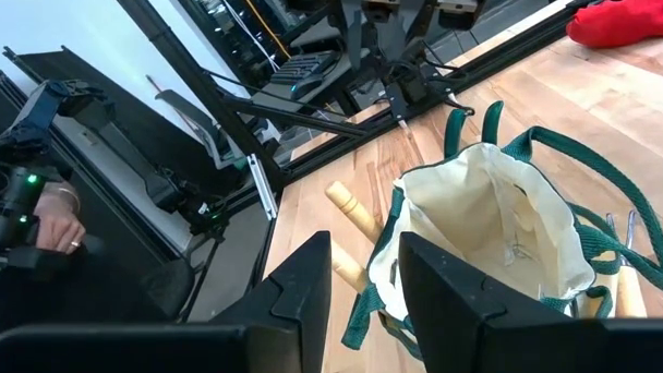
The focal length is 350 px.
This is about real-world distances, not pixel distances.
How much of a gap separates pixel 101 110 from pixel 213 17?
323.7 cm

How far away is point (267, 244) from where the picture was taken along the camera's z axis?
2.222 ft

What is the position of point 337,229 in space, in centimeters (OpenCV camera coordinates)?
(1.0, 7.1, 58.5)

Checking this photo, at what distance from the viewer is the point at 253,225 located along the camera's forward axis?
78.7 cm

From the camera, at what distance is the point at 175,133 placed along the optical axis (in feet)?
10.60

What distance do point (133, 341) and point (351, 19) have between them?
31.7 centimetres

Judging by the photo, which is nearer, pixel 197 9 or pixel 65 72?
pixel 65 72

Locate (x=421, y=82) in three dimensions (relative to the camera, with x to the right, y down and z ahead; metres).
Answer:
(0.182, -0.210, 0.709)

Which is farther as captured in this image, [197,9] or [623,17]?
[197,9]

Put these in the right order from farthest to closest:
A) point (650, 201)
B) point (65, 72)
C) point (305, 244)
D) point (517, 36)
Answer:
1. point (65, 72)
2. point (517, 36)
3. point (650, 201)
4. point (305, 244)

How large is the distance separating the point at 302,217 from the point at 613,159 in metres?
0.48

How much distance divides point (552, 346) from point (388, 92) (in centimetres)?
80.4

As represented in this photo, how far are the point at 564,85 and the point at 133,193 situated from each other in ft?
10.05

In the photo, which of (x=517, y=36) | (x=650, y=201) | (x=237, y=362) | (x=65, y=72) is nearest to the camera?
(x=237, y=362)

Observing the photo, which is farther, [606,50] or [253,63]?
[253,63]

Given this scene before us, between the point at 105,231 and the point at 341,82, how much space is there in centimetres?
226.4

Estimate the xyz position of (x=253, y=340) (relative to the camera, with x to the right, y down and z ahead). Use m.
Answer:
(-0.008, 0.015, 0.035)

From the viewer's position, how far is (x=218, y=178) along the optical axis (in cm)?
327.2

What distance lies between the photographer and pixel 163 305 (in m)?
1.37

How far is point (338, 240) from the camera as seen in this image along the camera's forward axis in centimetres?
56.2

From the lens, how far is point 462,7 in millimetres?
316

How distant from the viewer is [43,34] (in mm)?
2638

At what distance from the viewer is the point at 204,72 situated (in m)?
0.69
